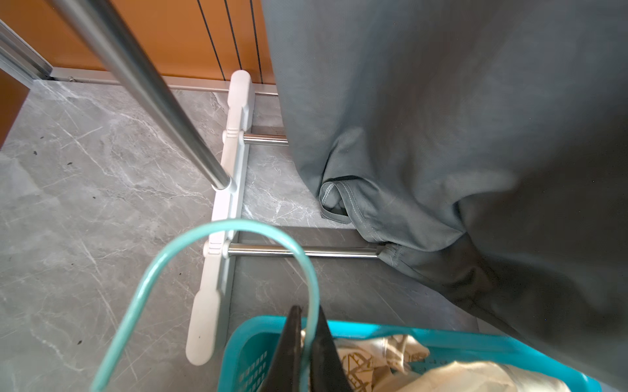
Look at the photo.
- In this picture, how far from the camera is the surface at column 266, row 149? [cm] A rough figure will do. Number only.
= 37
- Figure out the depth difference between the surface at column 68, row 79 and the closer surface at column 239, row 136
[cm] A rough figure will do. Number only.
= 6
- What distance is the surface at column 180, row 178 from the camera at? [cm] A rough figure will do. Number only.
= 35
- camera to the surface at column 169, row 375 longer than camera to the surface at column 369, row 80?
= yes
- From the camera, how far is the surface at column 480, row 283? [cm] A rough figure will do. Number only.
= 25
- dist the surface at column 239, row 136 to the surface at column 480, row 283? [cm] A rough figure will do. Number only.
= 35
